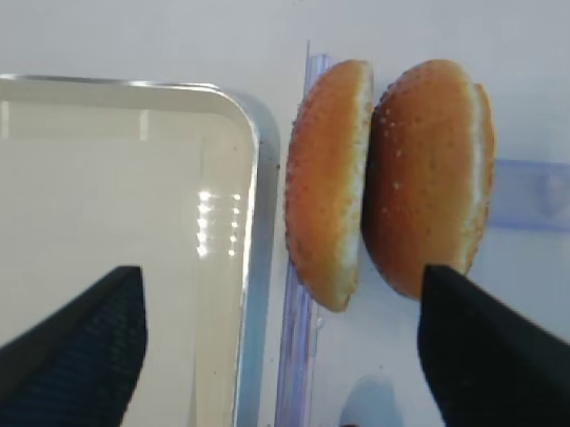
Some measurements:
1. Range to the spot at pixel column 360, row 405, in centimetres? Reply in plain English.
About 26.6 cm from the camera.
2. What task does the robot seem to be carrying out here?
It seems to be handling bun pieces next to a tray.
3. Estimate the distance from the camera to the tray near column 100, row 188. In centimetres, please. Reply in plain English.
27.3 cm or so.
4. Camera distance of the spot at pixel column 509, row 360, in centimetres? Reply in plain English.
Roughly 8.1 cm.
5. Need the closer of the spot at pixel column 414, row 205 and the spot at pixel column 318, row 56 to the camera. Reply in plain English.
The nearer one is the spot at pixel column 414, row 205.
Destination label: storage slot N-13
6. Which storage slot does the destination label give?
The label gives storage slot N-13.
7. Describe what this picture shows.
Two browned bun pieces sit side by side on a pale surface to the right of a shallow cream-coloured tray, with dark gripper fingers at the bottom edge.
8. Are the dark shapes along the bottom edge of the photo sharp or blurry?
Blurry
